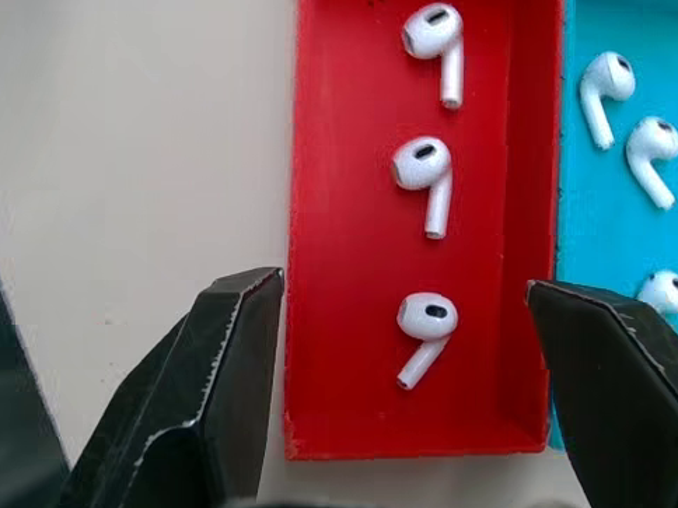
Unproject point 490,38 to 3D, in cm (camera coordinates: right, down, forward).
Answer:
(5.0, -7.1, 17.8)

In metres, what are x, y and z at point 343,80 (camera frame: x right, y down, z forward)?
(0.002, -0.054, 0.174)

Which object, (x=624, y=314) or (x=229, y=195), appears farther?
(x=229, y=195)

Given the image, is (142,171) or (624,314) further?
(142,171)

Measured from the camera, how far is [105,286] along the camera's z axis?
16.8 centimetres

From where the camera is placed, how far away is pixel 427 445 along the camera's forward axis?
0.502 ft

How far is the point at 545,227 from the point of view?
6.12 inches

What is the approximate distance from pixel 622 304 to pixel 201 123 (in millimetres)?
134

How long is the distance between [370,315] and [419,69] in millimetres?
80

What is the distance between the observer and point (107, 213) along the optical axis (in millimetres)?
168

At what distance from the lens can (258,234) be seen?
173 millimetres

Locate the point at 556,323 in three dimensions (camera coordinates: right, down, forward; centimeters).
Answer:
(3.7, 1.2, 9.2)

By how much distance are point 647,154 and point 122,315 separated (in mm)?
176

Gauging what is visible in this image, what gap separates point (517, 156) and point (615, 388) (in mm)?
114

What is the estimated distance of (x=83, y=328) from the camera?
6.59 inches

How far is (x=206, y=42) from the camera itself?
0.171 m

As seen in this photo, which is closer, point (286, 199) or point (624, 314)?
point (624, 314)

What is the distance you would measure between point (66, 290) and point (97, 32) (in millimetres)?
77

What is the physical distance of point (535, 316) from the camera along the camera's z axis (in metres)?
0.102

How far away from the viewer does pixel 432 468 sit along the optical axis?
179mm

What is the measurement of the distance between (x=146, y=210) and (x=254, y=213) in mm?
32
